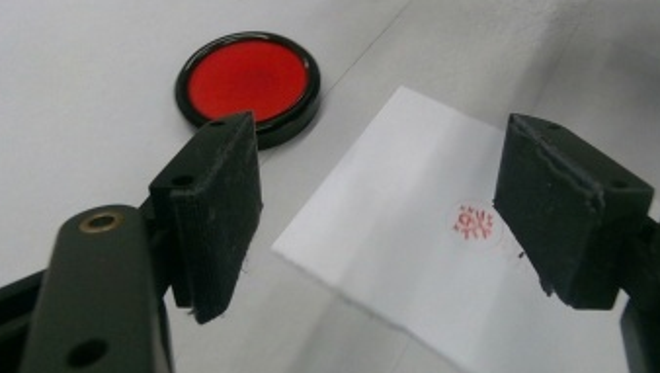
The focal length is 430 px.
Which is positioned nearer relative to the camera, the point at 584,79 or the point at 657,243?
the point at 657,243

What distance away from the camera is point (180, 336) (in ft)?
0.506

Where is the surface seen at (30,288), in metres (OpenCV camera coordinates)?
(-0.047, 0.016, 0.069)

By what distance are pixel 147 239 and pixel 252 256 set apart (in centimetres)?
9.9

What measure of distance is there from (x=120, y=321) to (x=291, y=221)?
0.403 feet

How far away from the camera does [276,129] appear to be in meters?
0.190

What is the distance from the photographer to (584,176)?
7.6 cm

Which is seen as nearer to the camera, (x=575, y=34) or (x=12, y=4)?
(x=575, y=34)

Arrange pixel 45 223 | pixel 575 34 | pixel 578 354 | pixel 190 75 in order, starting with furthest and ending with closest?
1. pixel 575 34
2. pixel 190 75
3. pixel 45 223
4. pixel 578 354

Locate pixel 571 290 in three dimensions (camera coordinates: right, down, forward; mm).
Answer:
(46, 20, 79)

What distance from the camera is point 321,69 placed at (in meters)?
0.225

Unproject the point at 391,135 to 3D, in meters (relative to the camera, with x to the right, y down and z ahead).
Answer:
(0.029, -0.024, 0.200)

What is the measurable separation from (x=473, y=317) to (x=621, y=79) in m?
0.160

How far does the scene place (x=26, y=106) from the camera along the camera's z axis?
0.216 meters

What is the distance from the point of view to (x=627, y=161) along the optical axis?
188 mm

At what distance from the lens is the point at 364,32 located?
0.240m

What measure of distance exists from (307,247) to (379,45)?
126mm

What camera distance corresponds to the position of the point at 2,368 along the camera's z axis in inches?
2.54

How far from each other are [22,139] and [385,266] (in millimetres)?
179

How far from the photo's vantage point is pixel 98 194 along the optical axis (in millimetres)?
188

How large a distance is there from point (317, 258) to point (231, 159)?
0.285 feet

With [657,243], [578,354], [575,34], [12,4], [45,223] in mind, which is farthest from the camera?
[12,4]

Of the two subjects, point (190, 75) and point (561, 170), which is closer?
point (561, 170)
